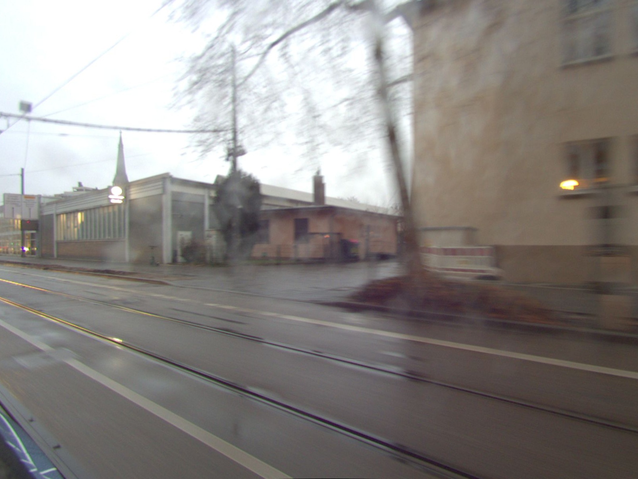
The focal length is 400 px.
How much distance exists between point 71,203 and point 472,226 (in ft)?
124

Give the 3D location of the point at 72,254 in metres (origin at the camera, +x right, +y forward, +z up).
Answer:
(-23.69, 39.03, -1.39)

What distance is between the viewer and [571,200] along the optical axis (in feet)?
37.5

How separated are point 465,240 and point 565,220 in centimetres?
486

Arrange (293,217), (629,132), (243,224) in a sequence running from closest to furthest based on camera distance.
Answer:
(629,132), (243,224), (293,217)

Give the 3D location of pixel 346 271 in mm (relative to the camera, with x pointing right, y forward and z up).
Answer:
(1244, 17674, -1377)

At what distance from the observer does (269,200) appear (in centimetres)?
3564

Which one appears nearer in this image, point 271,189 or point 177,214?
point 177,214

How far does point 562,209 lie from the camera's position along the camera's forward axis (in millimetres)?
11567

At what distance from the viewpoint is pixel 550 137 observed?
11720mm

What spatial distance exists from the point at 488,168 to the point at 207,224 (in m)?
19.3

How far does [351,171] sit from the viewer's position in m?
12.1

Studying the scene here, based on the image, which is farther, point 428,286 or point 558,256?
point 558,256

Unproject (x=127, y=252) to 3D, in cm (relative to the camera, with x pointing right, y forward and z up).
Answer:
(-1437, 3032, -97)

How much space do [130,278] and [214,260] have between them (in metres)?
6.14

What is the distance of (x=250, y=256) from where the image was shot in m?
22.2

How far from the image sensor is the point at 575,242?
1138cm

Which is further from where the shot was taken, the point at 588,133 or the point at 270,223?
the point at 270,223

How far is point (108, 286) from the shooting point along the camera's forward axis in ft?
47.1

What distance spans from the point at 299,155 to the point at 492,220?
1172cm

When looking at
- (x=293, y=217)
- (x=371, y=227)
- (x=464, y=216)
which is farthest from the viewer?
(x=371, y=227)

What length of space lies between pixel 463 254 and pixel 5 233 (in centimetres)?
6608

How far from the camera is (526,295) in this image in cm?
722
